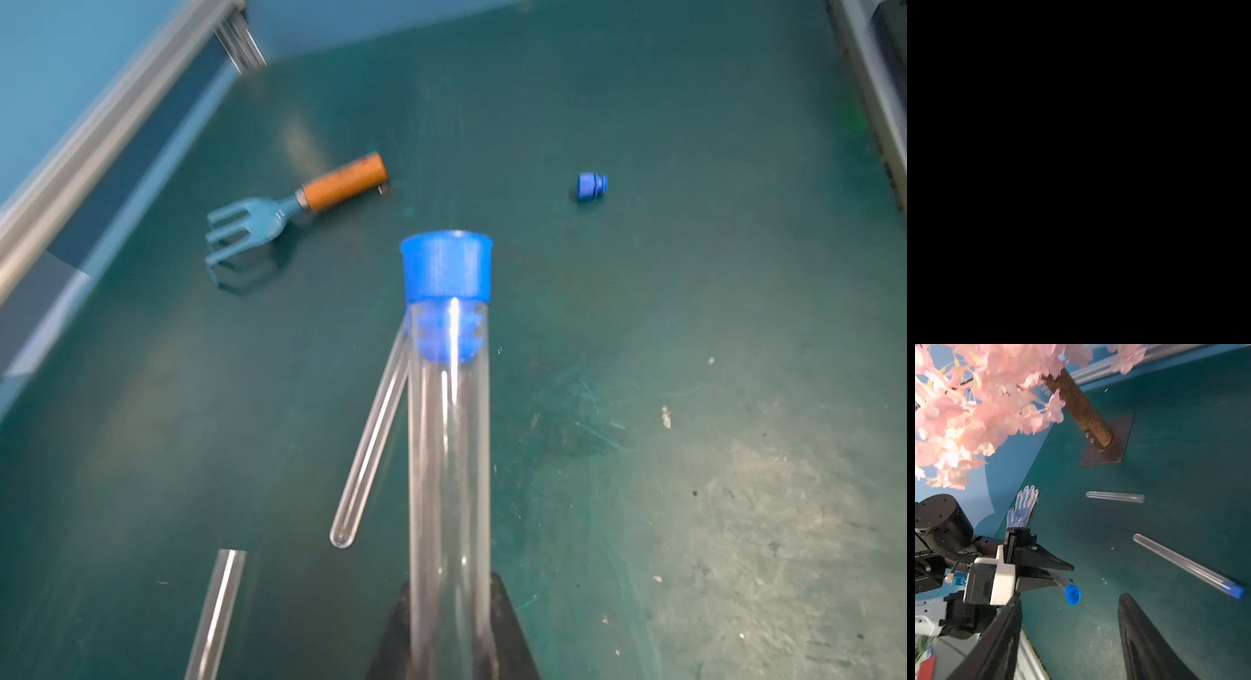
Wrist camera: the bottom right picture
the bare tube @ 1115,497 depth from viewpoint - 43.8 centimeters
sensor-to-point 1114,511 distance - 42.5 centimeters
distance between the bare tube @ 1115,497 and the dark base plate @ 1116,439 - 16.1 centimeters
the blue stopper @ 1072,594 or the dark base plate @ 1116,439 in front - The blue stopper
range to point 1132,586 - 34.6 centimeters
